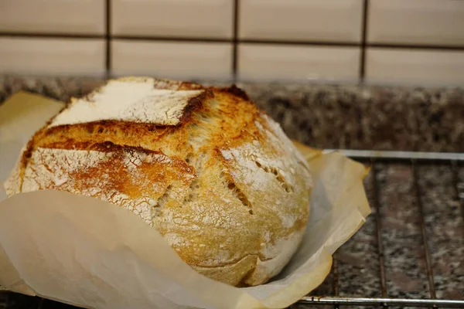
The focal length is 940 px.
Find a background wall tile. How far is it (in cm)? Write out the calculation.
Location: (297, 62)
Edge pixels: (238, 60), (359, 63)
Apparent size = sqrt((359 - 238)^2 + (63 - 60)^2) = 121 px
True size: about 13.2 cm
Depth = focal length * true size / apparent size = 940 * 13.2 / 121 = 102.5 cm
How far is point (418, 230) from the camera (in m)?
0.88
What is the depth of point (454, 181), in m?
0.95
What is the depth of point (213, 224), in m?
0.74
